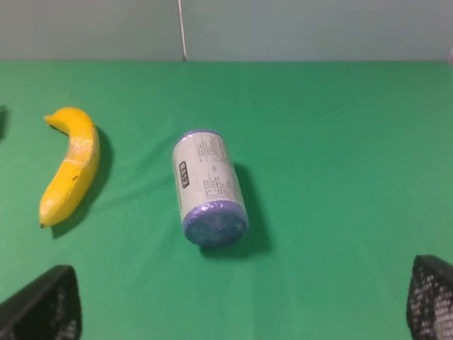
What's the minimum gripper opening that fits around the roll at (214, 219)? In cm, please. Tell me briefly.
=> Best guess: 6.0 cm.
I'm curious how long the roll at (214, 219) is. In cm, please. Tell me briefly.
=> Around 12.6 cm long.
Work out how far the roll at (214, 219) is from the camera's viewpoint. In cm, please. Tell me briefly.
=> 39.1 cm from the camera.
